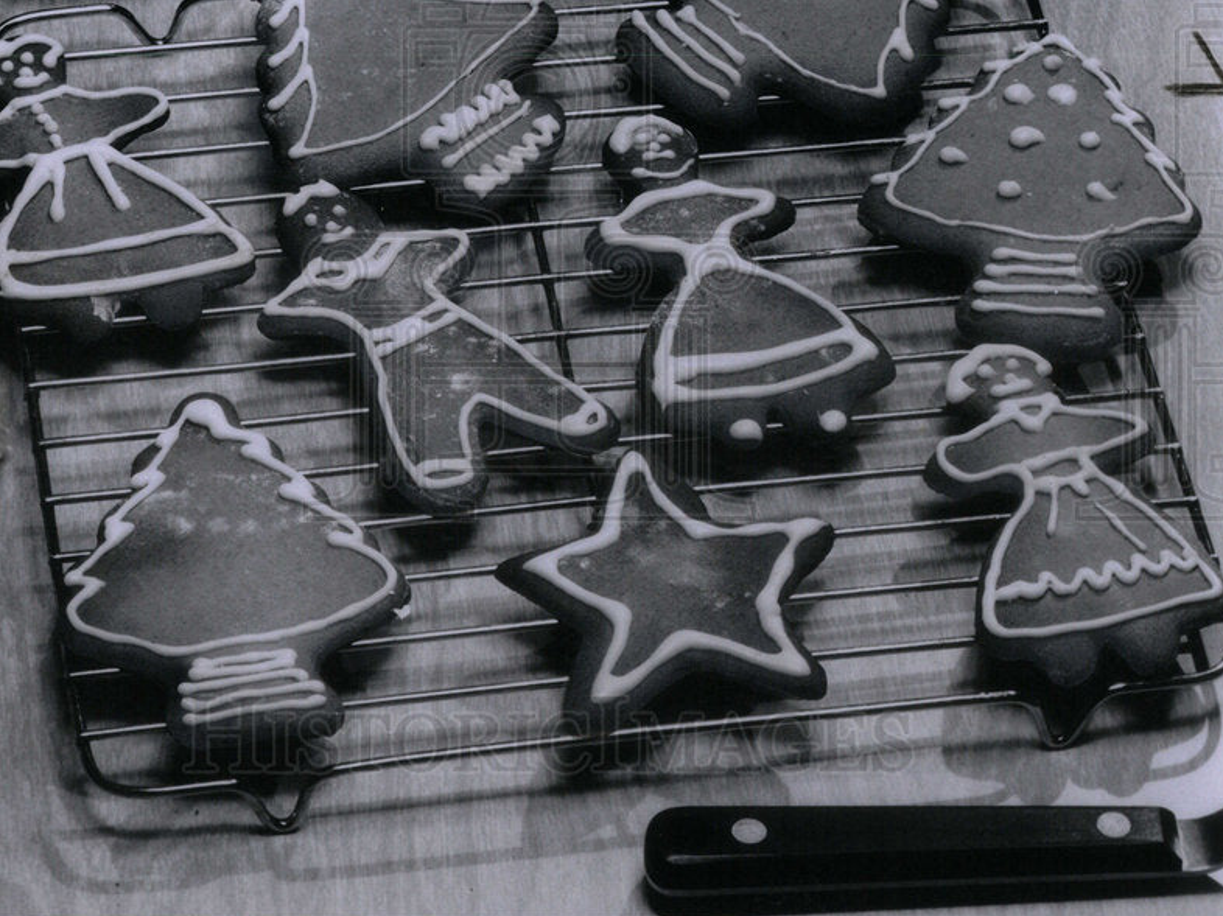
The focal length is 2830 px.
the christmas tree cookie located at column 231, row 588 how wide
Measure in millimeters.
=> 90 millimeters
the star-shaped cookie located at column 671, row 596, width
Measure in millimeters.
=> 70 millimeters
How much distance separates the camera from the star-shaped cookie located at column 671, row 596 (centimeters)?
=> 71 centimeters
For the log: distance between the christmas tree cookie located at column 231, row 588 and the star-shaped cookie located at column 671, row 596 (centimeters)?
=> 11 centimeters
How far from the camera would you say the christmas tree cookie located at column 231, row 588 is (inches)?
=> 28 inches
